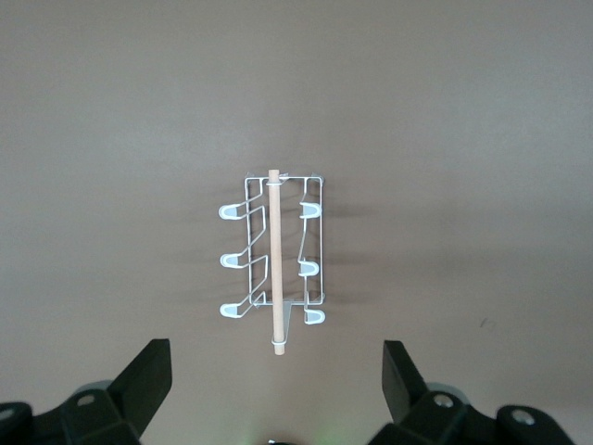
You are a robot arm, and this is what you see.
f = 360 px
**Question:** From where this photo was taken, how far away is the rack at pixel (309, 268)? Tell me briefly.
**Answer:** The distance between the lens and the rack at pixel (309, 268) is 0.484 m.

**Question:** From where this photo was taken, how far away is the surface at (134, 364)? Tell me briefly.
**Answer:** The distance between the lens and the surface at (134, 364) is 0.127 m.

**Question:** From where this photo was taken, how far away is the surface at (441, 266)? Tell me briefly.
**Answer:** The distance between the lens and the surface at (441, 266) is 0.637 m.

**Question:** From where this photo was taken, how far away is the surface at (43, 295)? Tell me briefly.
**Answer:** The distance between the lens and the surface at (43, 295) is 0.671 m.

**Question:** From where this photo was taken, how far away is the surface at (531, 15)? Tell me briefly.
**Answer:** The distance between the lens and the surface at (531, 15) is 0.567 m.

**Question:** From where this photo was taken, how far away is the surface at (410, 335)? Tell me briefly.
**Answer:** The distance between the lens and the surface at (410, 335) is 0.660 m.

